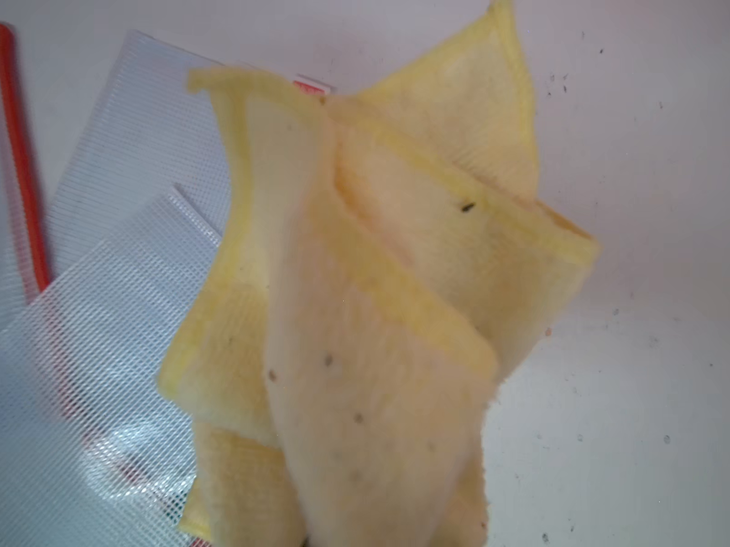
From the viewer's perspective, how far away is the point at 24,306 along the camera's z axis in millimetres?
194

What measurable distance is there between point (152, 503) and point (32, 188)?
0.199 m

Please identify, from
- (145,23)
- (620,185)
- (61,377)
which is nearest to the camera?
(61,377)

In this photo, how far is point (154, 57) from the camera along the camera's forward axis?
0.722ft

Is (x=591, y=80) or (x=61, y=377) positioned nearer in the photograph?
(x=61, y=377)

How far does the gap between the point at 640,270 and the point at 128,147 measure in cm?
40.1

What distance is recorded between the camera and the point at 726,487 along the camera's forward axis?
0.788 feet

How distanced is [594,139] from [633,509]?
28.1 centimetres

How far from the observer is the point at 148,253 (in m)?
0.205

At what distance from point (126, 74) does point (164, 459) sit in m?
0.240

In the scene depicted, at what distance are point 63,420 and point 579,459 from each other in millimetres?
351

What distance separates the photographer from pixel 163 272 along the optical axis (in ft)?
0.673

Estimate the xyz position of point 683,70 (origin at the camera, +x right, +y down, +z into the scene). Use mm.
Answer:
(304, -180, 282)

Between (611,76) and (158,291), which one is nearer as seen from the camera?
(158,291)

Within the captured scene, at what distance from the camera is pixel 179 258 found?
207 millimetres

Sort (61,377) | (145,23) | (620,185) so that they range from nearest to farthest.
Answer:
(61,377), (145,23), (620,185)

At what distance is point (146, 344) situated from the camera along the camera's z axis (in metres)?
0.200

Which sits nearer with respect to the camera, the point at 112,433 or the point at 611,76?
the point at 112,433

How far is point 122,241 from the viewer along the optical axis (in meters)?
0.204

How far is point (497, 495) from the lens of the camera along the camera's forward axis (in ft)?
0.715

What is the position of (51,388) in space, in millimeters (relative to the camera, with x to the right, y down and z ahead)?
(-189, 65, 191)

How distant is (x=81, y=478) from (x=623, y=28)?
0.534 metres

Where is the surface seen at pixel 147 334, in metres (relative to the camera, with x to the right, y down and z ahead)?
(-0.138, 0.037, 0.200)
